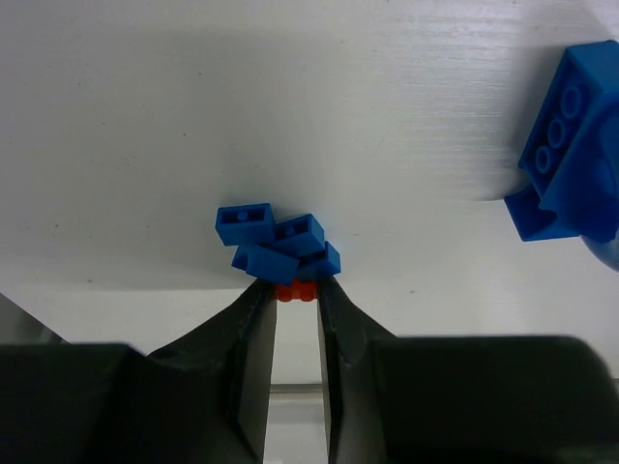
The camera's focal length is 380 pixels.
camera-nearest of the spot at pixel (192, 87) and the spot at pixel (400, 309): the spot at pixel (192, 87)
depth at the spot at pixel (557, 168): 87 mm
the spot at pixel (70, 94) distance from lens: 83 mm
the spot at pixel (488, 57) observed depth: 78 mm
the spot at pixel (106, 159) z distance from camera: 98 mm
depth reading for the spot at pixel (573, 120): 79 mm
